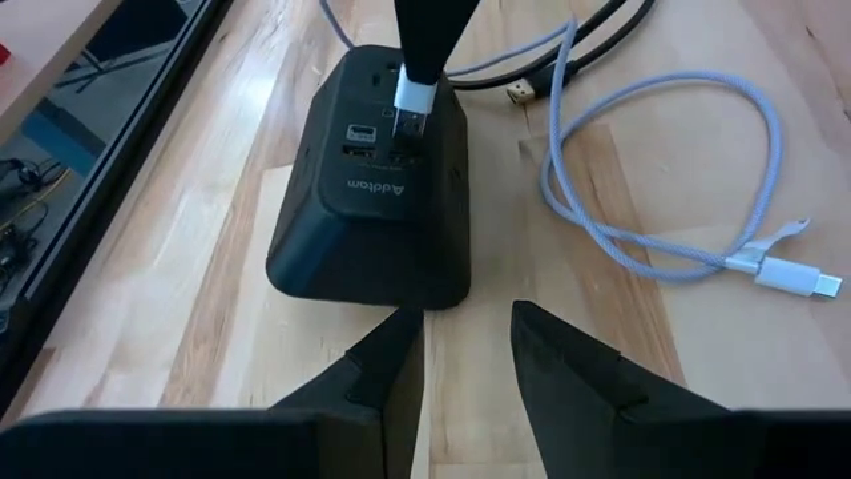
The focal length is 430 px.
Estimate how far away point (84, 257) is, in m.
0.285
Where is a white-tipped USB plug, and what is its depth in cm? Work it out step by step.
Location: (414, 103)
Endpoints: (393, 99), (433, 106)
Size in the image = √((433 - 393)² + (106 - 99)²) = 41 px
Actual size ≈ 1.5 cm
Depth = focal length · actual size / size in the image = 430 · 1.5 / 41 = 15.7 cm
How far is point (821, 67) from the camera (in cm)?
20.6
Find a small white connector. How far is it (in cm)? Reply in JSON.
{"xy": [791, 277], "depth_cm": 15.2}
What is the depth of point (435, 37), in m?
0.149
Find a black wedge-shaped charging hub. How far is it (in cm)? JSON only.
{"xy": [375, 186], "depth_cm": 16.1}
